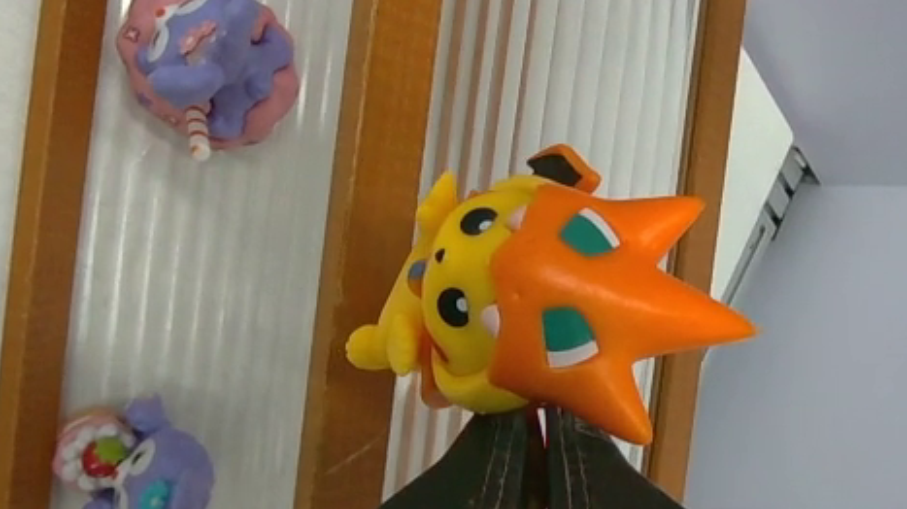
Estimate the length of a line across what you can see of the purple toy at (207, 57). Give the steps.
Actual size ≈ 5.5 cm
Edges: (147, 108), (268, 7)
Size in the image = sqrt((268 - 147)^2 + (108 - 7)^2) = 158 px
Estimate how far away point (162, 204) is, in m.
0.289
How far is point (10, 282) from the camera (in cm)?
24.7
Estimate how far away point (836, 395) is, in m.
0.541
